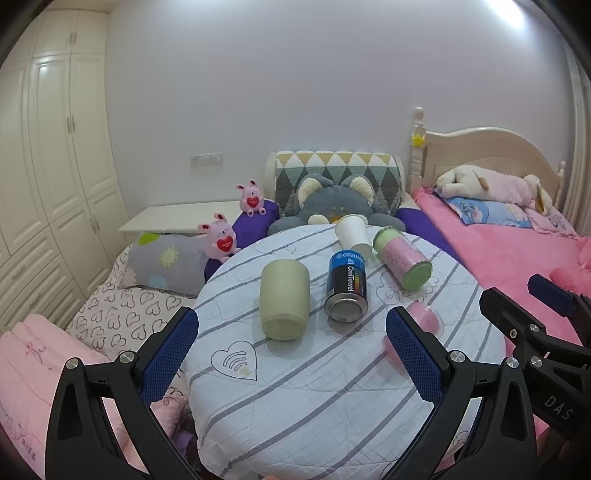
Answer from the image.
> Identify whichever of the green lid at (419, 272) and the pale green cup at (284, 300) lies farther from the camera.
the green lid
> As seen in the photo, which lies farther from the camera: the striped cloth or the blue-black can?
the blue-black can
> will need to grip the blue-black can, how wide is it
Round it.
about 0.06 metres
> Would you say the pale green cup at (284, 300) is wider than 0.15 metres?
no
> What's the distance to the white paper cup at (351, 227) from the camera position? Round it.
about 0.46 metres
